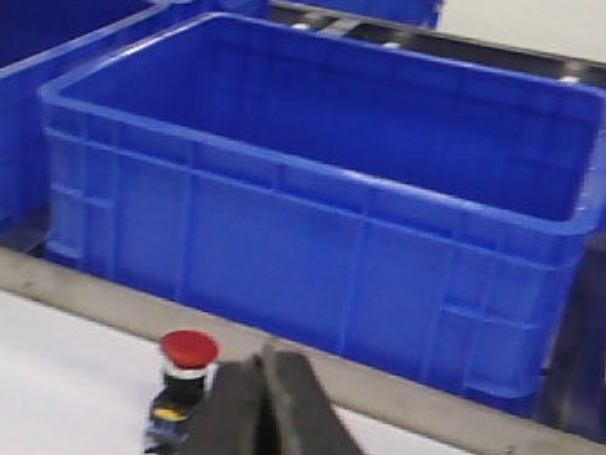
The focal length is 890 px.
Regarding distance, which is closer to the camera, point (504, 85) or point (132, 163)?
point (132, 163)

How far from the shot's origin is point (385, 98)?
90.0 centimetres

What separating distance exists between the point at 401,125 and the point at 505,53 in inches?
27.11

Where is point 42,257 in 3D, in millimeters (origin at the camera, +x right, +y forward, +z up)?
(-223, 752, -26)

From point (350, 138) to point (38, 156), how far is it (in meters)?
0.319

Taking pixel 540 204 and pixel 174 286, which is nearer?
pixel 174 286

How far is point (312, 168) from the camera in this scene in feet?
2.039

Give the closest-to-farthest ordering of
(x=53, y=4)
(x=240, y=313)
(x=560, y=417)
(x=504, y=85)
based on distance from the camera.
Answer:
(x=560, y=417)
(x=240, y=313)
(x=504, y=85)
(x=53, y=4)

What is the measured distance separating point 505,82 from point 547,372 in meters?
0.298

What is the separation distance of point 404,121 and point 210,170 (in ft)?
1.022

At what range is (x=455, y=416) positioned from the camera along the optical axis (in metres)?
0.647

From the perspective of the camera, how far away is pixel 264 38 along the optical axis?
0.923 m

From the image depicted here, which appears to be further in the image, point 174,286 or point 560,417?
point 174,286

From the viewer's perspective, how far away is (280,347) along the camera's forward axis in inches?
26.77

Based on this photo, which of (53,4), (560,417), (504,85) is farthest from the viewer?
(53,4)

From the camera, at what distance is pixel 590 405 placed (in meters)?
0.656

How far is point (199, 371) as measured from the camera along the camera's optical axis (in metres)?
0.555

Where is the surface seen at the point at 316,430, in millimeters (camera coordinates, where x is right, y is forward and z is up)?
(1, 94, -21)

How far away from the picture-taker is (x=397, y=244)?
2.037 ft

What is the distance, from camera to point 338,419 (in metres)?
0.097

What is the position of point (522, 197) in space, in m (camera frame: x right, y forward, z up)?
(0.214, 0.885, 0.030)

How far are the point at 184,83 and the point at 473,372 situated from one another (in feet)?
1.429

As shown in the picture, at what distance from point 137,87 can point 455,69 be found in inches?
12.08
